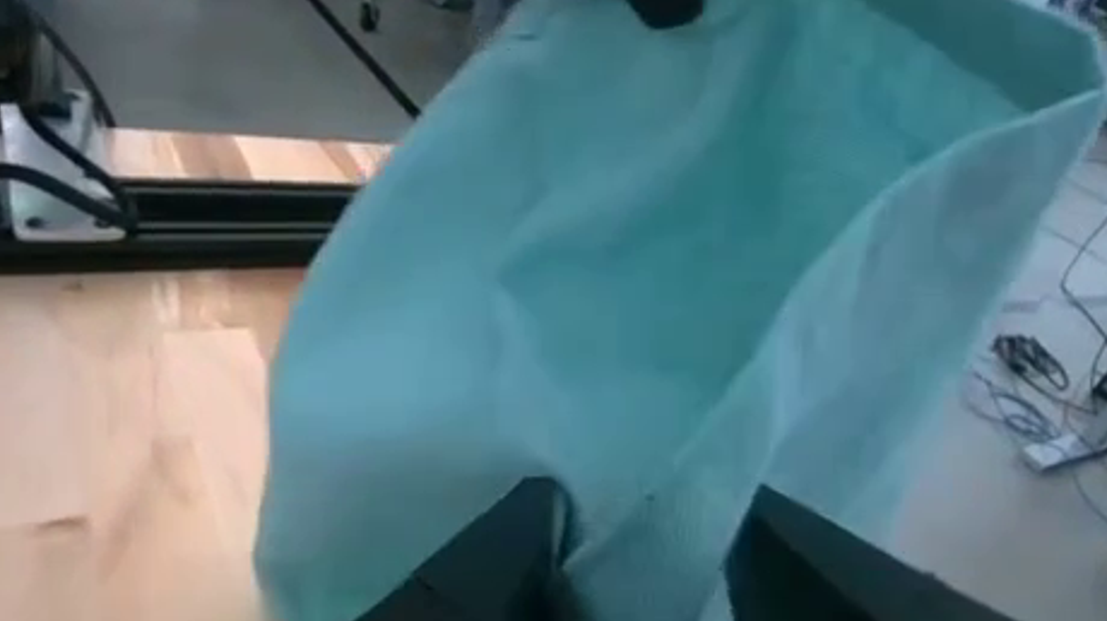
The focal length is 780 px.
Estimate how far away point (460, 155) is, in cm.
15.0
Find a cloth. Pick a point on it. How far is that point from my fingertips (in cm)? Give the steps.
Where the fingertips would meet: pixel (639, 506), depth: about 10.9 cm
Cloth: pixel (662, 270), depth: about 14.5 cm
Ahead = object depth - fingertip depth = 14.5 - 10.9 = 3.6 cm
Right of the fingertips: about 0.8 cm
Down from the fingertips: about -3.8 cm
Straight-line distance = sqrt(ahead^2 + right^2 + down^2) = sqrt(3.6^2 + 0.8^2 + (-3.8)^2) = 5.3 cm
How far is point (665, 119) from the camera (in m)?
0.144
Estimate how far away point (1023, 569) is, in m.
1.788
